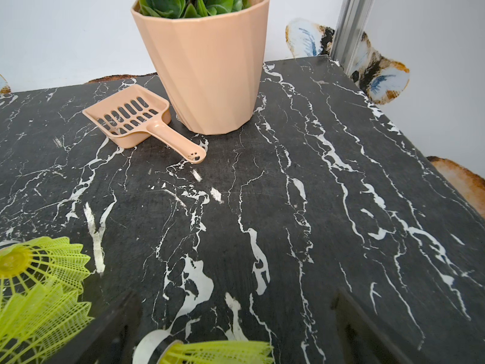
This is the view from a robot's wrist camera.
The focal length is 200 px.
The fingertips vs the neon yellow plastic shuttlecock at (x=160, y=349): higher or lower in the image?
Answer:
higher
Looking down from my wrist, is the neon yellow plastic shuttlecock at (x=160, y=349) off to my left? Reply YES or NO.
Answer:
YES
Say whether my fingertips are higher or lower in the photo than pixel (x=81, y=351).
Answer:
higher
